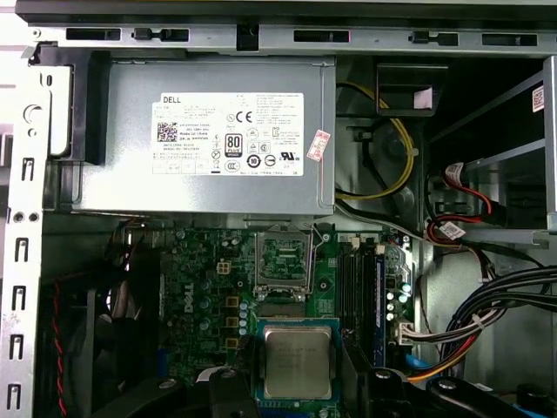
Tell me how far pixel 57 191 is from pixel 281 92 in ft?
0.40

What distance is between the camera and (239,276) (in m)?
0.31

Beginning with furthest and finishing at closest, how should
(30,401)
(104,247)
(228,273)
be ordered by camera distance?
(228,273) > (104,247) > (30,401)

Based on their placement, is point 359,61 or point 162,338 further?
point 162,338

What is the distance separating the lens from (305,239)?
0.31 metres

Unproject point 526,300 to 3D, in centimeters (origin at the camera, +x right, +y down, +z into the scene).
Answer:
(17.0, 6.0, 23.3)

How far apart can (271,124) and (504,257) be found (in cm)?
21.4

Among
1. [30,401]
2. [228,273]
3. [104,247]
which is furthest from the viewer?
[228,273]

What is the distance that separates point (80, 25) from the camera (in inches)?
6.57

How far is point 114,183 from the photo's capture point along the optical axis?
17.3cm

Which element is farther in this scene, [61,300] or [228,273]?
[228,273]

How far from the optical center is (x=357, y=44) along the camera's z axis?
0.545 ft

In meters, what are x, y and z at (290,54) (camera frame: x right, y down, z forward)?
(0.006, -0.079, 0.170)

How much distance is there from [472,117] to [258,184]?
177mm

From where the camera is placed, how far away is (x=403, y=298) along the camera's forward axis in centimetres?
30.1

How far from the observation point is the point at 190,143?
0.17 metres

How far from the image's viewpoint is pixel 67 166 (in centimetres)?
17.1

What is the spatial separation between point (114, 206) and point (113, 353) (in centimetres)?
8.9

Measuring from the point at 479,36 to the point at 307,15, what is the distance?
0.279 ft

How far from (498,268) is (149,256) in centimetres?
27.8

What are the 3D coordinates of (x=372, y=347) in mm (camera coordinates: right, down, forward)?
(80, 114, 292)

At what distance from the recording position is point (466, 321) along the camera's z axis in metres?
0.26

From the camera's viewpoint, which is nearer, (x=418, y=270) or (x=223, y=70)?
(x=223, y=70)
